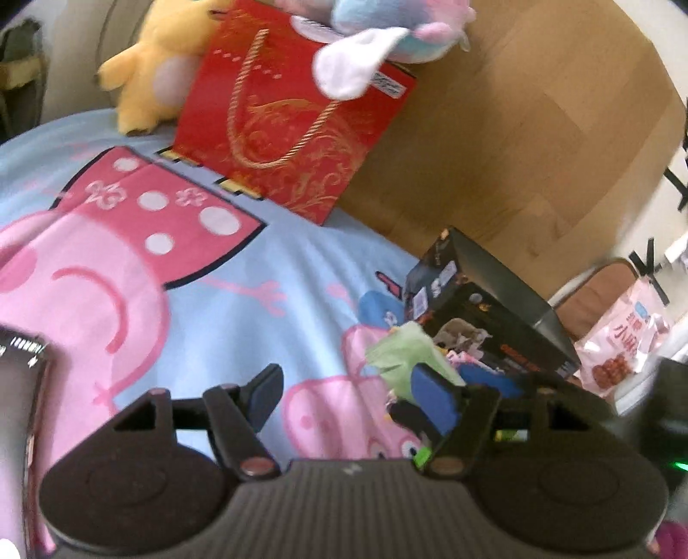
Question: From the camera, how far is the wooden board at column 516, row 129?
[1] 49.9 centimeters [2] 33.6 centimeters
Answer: 2

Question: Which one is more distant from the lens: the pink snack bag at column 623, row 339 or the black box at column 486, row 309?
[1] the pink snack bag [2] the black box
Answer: 1

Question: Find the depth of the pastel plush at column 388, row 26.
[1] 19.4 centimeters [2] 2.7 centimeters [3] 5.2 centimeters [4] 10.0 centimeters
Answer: 1

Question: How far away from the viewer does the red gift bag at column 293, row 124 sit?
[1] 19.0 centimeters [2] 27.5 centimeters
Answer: 2

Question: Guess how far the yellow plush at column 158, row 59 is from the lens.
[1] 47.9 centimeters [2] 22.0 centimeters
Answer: 2

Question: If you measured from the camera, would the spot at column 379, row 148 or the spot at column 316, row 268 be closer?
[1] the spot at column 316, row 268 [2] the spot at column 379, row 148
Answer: 1

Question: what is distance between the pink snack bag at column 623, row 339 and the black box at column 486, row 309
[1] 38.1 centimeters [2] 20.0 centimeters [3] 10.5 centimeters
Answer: 1

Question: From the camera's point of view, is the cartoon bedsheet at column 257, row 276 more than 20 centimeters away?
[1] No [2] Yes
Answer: 2

